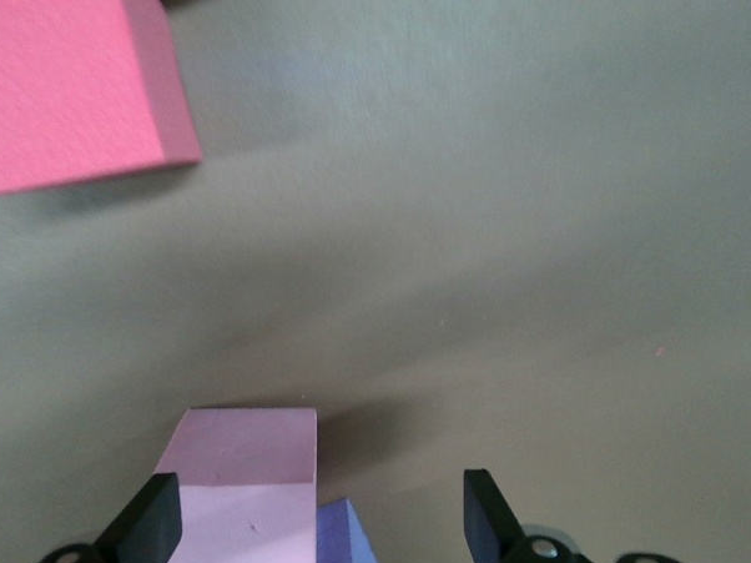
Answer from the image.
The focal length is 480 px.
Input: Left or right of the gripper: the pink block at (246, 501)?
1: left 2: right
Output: 1: left
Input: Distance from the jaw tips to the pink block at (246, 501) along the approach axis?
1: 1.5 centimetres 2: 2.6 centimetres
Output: 1: 1.5 centimetres
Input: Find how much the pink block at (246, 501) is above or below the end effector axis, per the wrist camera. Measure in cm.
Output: down 1.7 centimetres
